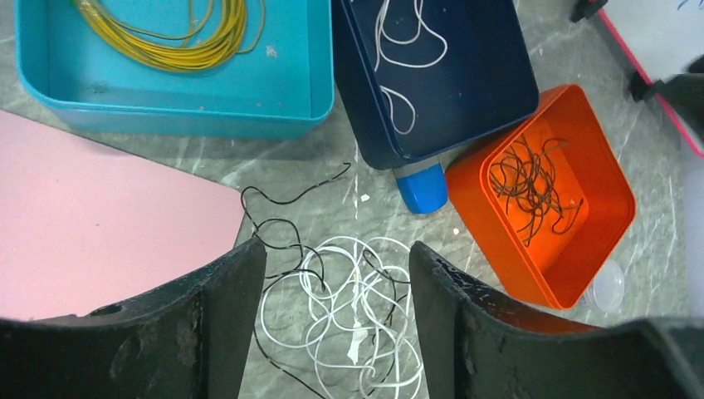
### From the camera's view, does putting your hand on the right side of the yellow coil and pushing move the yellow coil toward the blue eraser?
no

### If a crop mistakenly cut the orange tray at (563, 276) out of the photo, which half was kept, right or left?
left

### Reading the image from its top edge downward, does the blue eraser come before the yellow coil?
no

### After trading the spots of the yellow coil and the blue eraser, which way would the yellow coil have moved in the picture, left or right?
right

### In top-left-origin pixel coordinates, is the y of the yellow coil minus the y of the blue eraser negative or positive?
negative

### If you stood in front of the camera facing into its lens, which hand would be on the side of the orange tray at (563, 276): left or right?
left

